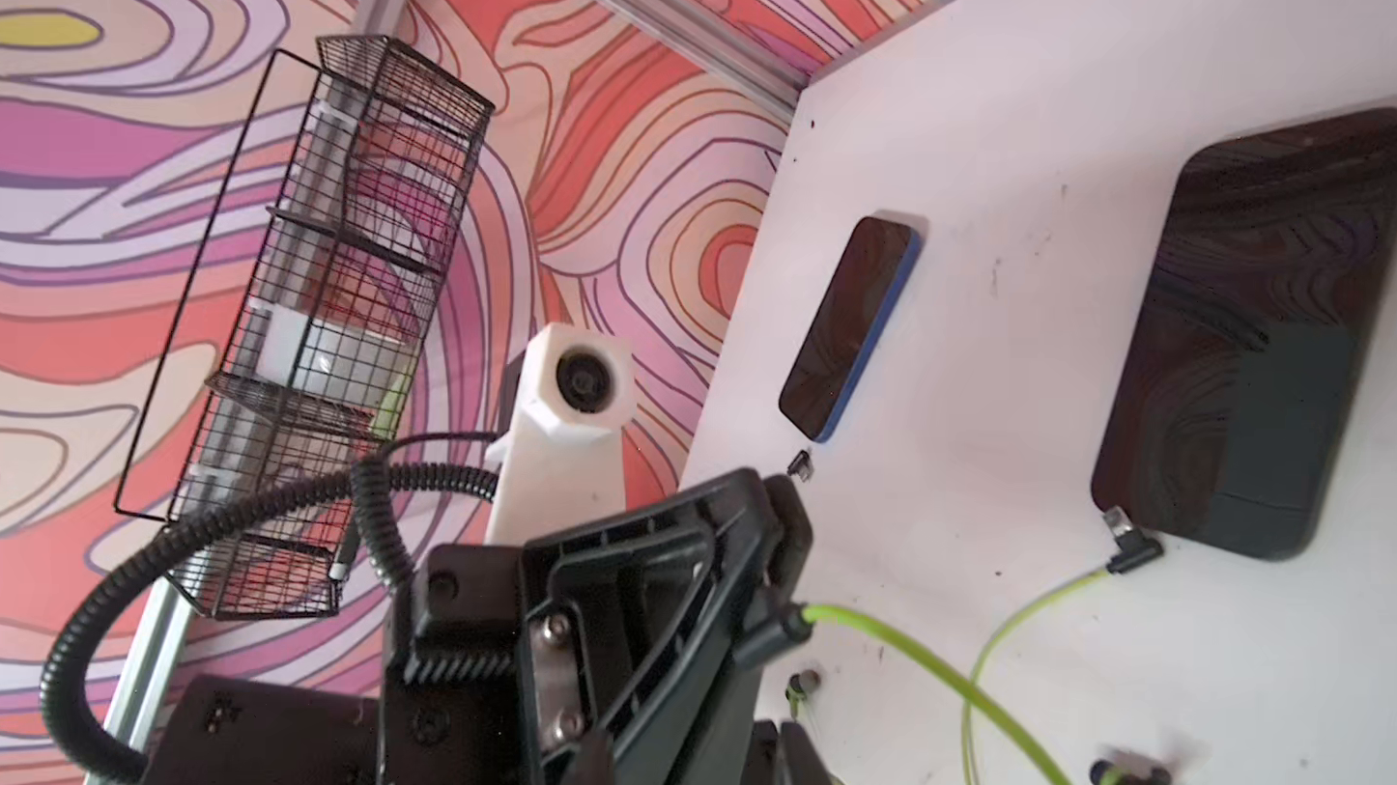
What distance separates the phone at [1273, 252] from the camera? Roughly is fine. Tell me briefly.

Estimated at 0.24 m.

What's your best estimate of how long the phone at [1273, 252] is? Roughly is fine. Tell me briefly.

Somewhere around 0.15 m.

